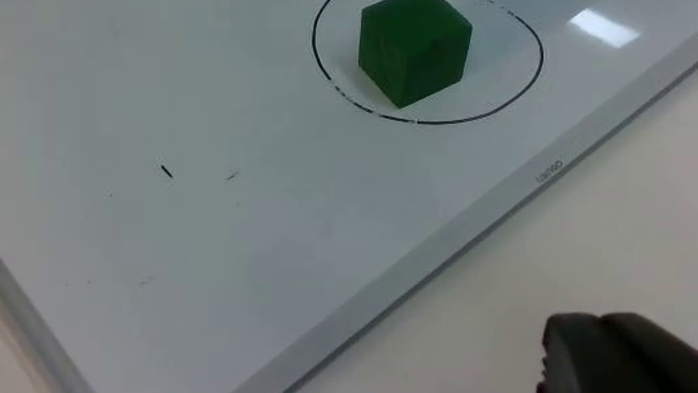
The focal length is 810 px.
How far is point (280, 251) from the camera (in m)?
0.460
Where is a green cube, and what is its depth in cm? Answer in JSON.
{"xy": [414, 37], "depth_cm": 49.7}
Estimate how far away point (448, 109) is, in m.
0.526
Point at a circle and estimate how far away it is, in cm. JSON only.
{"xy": [504, 67], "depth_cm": 55.0}
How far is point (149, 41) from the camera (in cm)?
58.2
